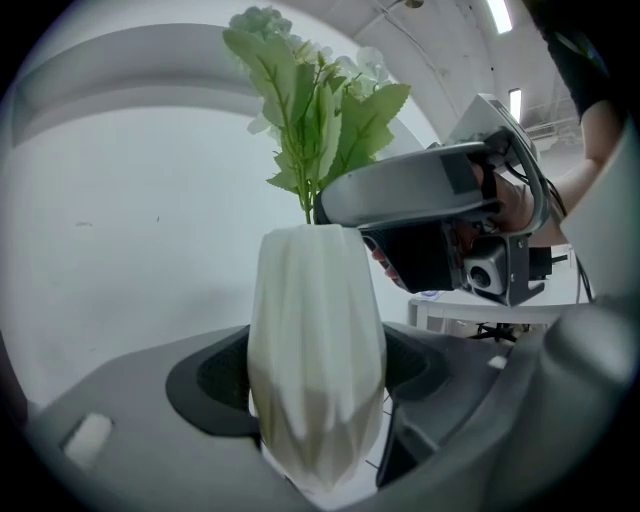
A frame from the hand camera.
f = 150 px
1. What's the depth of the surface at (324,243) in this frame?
3.1 inches
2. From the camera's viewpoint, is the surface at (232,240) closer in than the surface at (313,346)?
No
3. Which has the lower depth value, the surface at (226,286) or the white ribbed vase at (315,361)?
The white ribbed vase at (315,361)
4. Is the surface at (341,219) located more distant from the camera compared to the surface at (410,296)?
No
